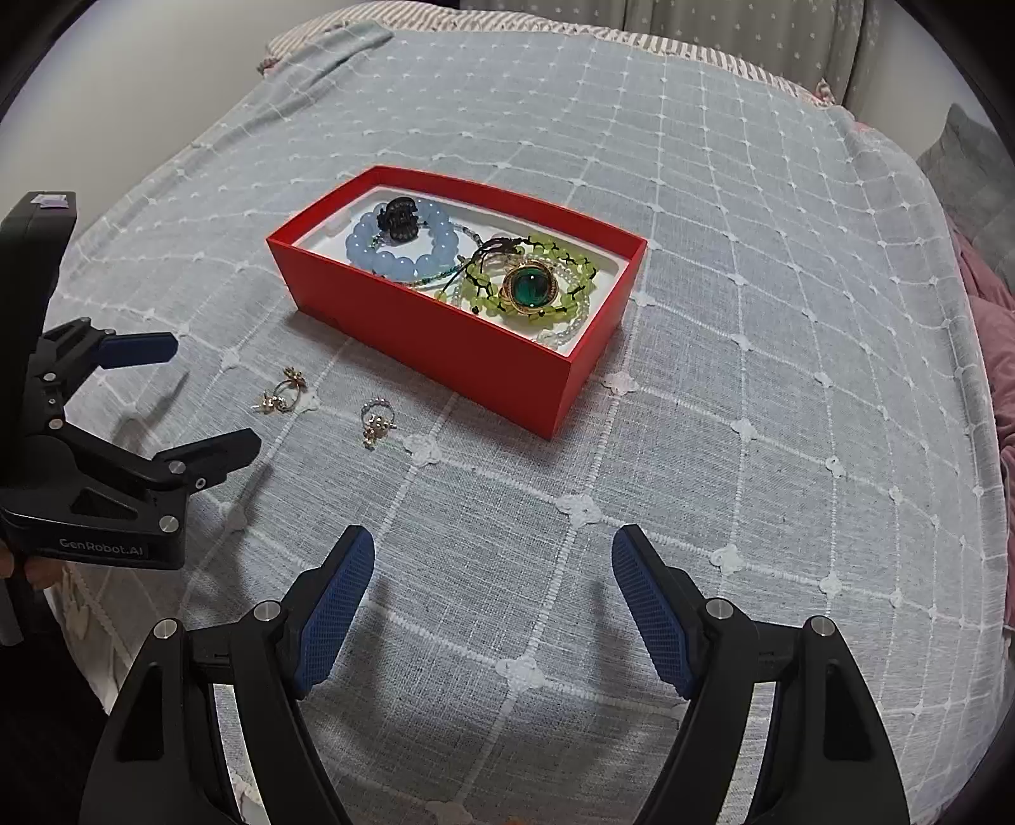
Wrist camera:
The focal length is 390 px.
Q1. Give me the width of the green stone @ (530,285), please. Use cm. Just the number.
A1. 1.7

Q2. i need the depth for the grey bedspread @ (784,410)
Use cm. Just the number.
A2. 17.9

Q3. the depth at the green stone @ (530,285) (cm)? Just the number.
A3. 15.2

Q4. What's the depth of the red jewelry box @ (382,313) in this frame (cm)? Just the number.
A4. 16.5

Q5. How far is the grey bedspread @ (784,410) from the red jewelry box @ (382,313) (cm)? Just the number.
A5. 22.1

